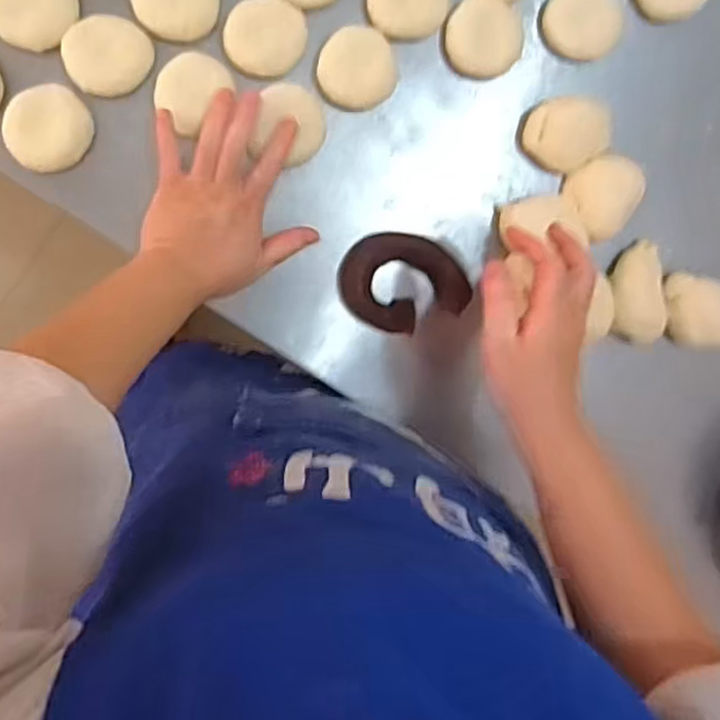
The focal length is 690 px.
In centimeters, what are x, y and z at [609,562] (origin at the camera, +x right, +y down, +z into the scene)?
(14.2, 10.5, 44.6)

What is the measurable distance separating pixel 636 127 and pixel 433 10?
0.221 metres

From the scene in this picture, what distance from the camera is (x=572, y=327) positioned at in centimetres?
48.1

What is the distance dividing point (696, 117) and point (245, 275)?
440mm

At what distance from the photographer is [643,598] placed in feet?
1.439

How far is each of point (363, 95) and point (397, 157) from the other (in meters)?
0.063

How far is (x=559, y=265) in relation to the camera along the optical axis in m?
0.492

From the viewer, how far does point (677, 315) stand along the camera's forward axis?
2.023 feet

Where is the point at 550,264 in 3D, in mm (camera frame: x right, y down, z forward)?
(133, -74, 490)

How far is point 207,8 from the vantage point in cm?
52.0

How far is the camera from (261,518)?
38.9 centimetres

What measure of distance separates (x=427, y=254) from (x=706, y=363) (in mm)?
291

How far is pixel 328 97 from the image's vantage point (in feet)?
1.814

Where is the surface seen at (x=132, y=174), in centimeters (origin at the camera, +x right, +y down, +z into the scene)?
(-19.6, -16.3, 56.5)

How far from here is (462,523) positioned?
17.59 inches

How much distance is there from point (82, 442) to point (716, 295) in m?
0.521

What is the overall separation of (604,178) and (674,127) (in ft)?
0.332

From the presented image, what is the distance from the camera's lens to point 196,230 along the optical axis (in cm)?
52.4
